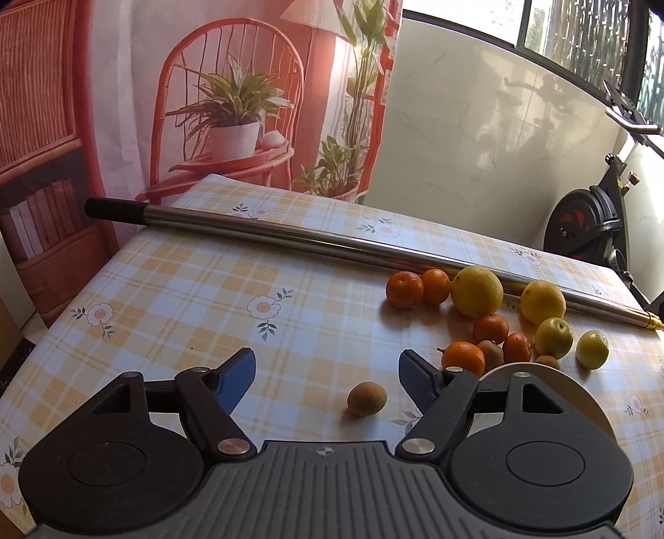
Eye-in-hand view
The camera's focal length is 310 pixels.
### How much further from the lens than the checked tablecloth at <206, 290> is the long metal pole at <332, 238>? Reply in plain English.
I'd say 6.3 centimeters.

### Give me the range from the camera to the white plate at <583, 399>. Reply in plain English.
About 21.0 centimeters from the camera.

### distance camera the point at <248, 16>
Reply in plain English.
Approximately 47.6 centimeters.

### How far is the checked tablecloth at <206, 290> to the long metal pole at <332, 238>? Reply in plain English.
Estimated: 15.0 centimeters.

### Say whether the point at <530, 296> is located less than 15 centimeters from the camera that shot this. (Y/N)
N

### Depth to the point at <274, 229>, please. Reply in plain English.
Close to 35.6 centimeters.

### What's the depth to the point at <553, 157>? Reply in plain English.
That's 120.4 centimeters.

